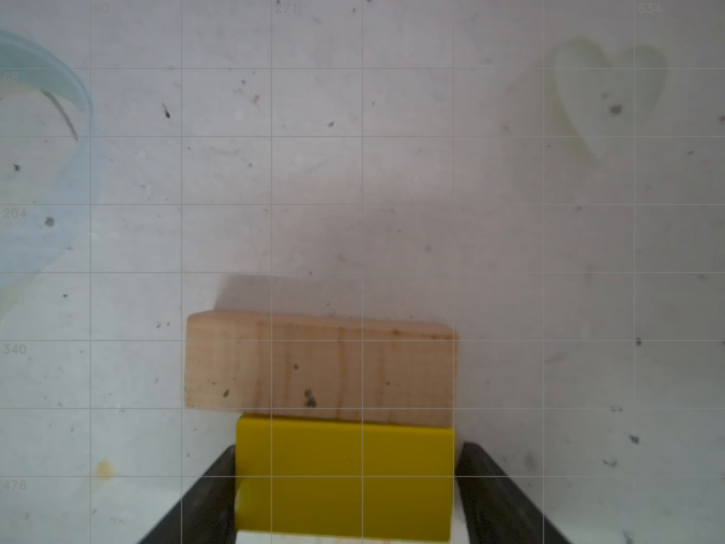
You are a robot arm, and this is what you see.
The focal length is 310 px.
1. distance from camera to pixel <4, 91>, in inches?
Pixel <4, 91> appears at a camera distance of 3.8 inches.
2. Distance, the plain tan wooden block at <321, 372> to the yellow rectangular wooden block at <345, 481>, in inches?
The 3D distance between the plain tan wooden block at <321, 372> and the yellow rectangular wooden block at <345, 481> comes to 1.1 inches.
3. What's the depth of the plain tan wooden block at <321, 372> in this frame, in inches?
Looking through the camera, the plain tan wooden block at <321, 372> is about 3.2 inches away.
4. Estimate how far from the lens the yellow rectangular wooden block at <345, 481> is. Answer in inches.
In camera coordinates, the yellow rectangular wooden block at <345, 481> has a depth of 3.1 inches.
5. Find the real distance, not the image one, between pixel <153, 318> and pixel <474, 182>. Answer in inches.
The distance separating pixel <153, 318> and pixel <474, 182> is roughly 4.3 inches.
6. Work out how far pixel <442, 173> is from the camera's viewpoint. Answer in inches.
The distance between the camera and pixel <442, 173> comes out to 3.8 inches.
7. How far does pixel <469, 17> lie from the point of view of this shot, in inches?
Pixel <469, 17> sits 3.9 inches from the camera.
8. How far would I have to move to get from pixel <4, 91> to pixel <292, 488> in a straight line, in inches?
The estimated distance from pixel <292, 488> to pixel <4, 91> is 5.8 inches.
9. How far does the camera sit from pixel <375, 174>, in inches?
Pixel <375, 174> has a depth from the camera of 3.8 inches.
